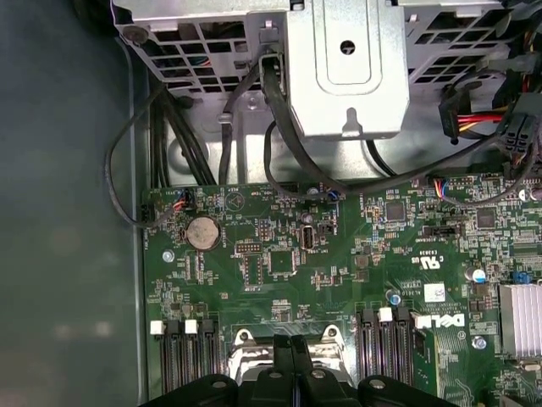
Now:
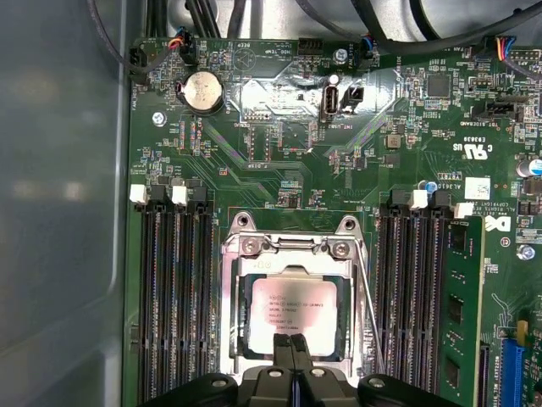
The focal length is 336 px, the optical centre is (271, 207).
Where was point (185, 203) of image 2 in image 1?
[195, 332]
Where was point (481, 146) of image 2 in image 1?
[434, 257]
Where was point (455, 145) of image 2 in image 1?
[413, 258]
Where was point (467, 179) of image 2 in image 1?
[426, 286]
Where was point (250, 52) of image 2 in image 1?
[238, 195]
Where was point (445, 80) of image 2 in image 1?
[400, 206]
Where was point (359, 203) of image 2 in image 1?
[338, 313]
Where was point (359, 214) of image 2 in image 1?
[339, 322]
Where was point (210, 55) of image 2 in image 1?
[206, 200]
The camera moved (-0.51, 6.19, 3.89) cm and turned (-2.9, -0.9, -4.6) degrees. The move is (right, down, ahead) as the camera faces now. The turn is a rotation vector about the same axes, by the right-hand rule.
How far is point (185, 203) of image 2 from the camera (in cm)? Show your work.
In image 1: (195, 332)
Lens distortion: small
Corrected for the turn = (195, 332) rotated by (2.9, 0.9, 4.6) degrees = (193, 306)
Parallax in y = 306 − 203 = 103 px
Pixels from centre = 306 − 207 = 99 px
Depth = (focal length × move down − pixels from centre × move ahead) ÷ parallax = (336 × 6.19 − 99 × 3.89) ÷ 103 = (2079.84 − 385.11) ÷ 103 = 1694.73 ÷ 103 = 16.5 cm
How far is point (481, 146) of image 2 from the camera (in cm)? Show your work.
In image 1: (434, 257)
Lens distortion: small
Corrected for the turn = (434, 257) rotated by (2.9, 0.9, 4.6) degrees = (435, 253)
Parallax in y = 253 − 146 = 107 px
Pixels from centre = 253 − 207 = 46 px
Depth = (focal length × move down − pixels from centre × move ahead) ÷ parallax = (336 × 6.19 − 46 × 3.89) ÷ 107 = (2079.84 − 178.94) ÷ 107 = 1900.9 ÷ 107 = 17.8 cm
